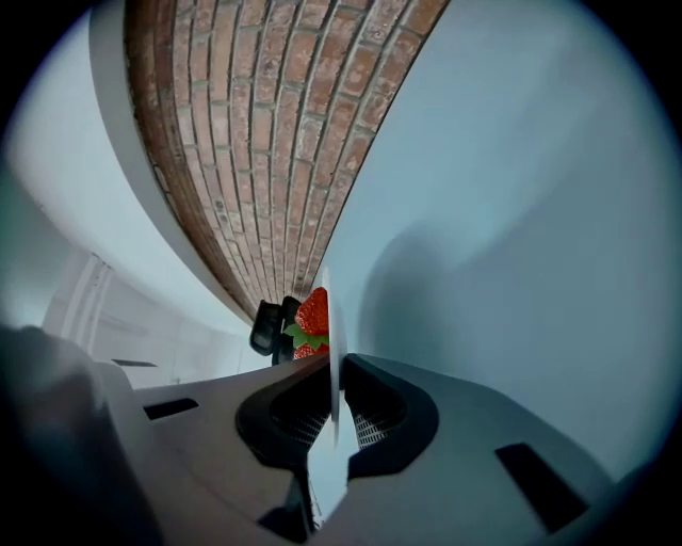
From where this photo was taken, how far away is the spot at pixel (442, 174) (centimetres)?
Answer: 12.1
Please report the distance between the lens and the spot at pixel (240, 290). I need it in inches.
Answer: 47.1
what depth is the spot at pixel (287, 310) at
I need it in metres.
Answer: 0.998
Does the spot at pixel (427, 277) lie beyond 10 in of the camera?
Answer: no
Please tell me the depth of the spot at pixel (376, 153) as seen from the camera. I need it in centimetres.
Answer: 29.1
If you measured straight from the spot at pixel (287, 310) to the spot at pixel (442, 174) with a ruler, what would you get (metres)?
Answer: 1.040
